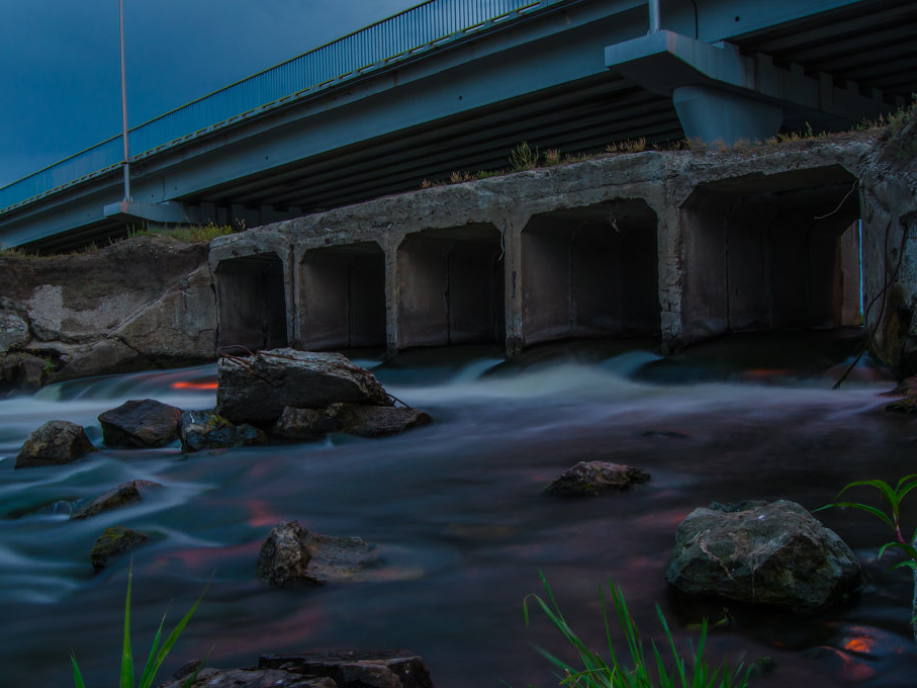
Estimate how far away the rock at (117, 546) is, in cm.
467.6
